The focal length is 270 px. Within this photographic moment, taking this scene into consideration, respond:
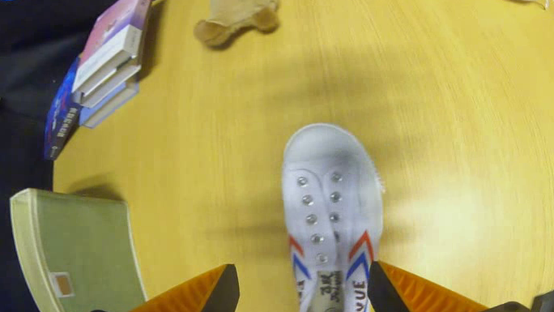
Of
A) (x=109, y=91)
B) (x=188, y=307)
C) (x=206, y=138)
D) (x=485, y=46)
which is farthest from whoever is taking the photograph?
(x=109, y=91)

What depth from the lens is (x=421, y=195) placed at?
211 millimetres

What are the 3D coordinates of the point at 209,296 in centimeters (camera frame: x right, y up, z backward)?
(-3.4, -7.5, -10.7)

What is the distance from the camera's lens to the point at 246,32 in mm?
333

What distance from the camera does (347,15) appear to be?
275 millimetres

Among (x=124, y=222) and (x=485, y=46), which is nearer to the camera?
(x=485, y=46)

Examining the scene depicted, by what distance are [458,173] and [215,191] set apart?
260 millimetres

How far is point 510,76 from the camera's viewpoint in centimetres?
18.6

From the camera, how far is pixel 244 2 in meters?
0.28

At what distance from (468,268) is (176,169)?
1.189 feet

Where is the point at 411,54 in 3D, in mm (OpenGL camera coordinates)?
(138, 125, -236)

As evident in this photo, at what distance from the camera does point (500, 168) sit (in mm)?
182

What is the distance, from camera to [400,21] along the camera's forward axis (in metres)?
0.25

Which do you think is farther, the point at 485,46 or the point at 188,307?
the point at 485,46

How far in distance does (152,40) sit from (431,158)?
0.53m

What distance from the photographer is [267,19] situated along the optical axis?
29.3cm

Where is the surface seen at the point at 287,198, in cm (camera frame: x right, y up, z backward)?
(0.9, -4.1, -21.8)

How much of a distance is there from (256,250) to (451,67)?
305 mm

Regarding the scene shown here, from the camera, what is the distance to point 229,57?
0.34 meters

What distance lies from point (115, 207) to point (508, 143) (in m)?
0.50

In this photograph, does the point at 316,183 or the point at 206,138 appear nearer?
the point at 316,183

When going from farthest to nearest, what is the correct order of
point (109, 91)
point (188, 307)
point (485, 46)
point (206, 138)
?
1. point (109, 91)
2. point (206, 138)
3. point (485, 46)
4. point (188, 307)

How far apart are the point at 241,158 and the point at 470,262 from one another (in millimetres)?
270
